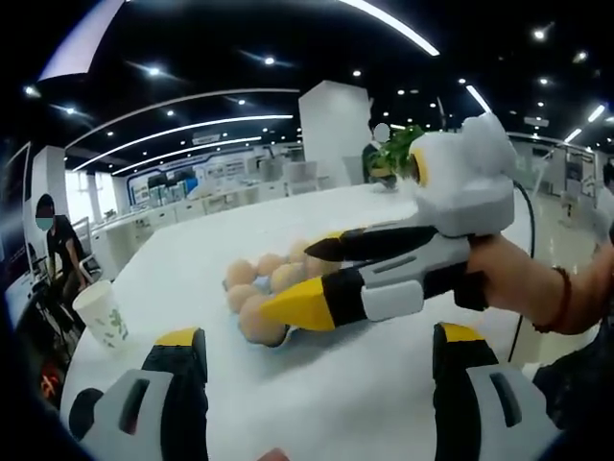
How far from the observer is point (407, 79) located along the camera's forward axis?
119.30 inches

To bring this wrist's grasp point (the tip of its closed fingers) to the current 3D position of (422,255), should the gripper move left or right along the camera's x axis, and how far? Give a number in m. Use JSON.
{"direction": "right", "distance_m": 0.064}

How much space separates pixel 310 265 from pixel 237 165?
570.4 centimetres

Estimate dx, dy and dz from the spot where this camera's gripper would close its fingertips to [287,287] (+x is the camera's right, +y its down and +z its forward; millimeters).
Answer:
(-27, 6, 83)

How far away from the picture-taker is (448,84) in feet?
9.337

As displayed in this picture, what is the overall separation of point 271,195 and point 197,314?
2.747 metres

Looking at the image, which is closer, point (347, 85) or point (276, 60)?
point (276, 60)

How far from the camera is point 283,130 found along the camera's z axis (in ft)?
17.217

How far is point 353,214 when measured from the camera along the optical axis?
644 mm

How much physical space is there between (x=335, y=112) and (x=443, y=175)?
12.586 ft

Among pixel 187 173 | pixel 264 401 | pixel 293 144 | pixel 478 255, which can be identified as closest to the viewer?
pixel 478 255

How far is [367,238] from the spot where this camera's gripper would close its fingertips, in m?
0.078

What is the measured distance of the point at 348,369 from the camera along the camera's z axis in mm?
146

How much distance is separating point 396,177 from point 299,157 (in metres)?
4.924

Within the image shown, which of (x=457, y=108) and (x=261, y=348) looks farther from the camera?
(x=457, y=108)

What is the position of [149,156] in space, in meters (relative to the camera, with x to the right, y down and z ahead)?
(-4.705, -2.200, 3.975)

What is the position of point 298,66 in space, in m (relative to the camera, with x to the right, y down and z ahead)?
(-0.313, -3.053, 2.782)

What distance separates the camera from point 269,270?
9.75 inches

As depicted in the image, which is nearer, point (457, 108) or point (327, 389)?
point (327, 389)

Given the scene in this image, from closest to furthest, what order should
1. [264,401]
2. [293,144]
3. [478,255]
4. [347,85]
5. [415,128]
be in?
[478,255], [264,401], [415,128], [347,85], [293,144]

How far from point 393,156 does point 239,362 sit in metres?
0.945

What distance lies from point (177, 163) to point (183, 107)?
194.9cm

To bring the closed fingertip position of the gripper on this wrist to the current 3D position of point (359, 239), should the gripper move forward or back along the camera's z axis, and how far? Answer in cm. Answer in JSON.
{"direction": "forward", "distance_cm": 4.5}

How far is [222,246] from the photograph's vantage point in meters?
0.484

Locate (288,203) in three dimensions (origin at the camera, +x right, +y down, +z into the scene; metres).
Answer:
(-0.138, -0.155, 1.004)

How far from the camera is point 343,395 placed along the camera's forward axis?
0.397ft

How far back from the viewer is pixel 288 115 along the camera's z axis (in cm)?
467.3
